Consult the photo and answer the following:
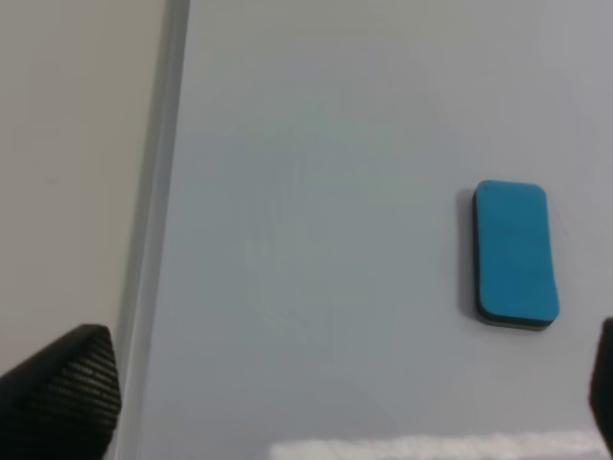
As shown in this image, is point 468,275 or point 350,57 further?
point 350,57

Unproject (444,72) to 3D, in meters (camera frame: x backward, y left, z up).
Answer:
(-0.510, -0.121, 0.134)

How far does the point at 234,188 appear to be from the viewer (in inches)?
18.24

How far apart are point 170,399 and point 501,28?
0.423 metres

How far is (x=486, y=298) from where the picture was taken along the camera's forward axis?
0.397 m

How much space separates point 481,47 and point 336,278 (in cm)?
25.6

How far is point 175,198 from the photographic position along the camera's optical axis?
1.510 ft

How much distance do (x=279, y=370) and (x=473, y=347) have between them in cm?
13.4

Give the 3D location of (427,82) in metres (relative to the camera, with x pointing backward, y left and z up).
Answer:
(-0.505, -0.105, 0.124)

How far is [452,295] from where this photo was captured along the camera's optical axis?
1.376ft

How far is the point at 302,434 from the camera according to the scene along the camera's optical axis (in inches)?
14.88

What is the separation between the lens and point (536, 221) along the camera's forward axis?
42.2 centimetres

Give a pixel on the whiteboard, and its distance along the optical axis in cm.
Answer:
(317, 191), 46.0 cm

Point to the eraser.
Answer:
(514, 253)

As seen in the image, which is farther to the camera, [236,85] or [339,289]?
[236,85]

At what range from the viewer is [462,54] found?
51.9 cm

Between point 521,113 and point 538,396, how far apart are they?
0.229 meters

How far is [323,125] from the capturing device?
48.8cm
